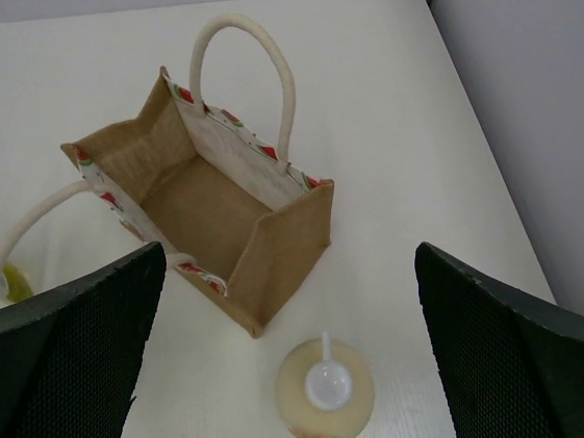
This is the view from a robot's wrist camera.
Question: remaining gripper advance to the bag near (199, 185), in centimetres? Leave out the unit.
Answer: 25.9

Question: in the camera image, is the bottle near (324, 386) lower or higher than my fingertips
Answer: lower

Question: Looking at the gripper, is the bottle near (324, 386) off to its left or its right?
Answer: right

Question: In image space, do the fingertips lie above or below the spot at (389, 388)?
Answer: above

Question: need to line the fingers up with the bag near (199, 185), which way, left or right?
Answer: left

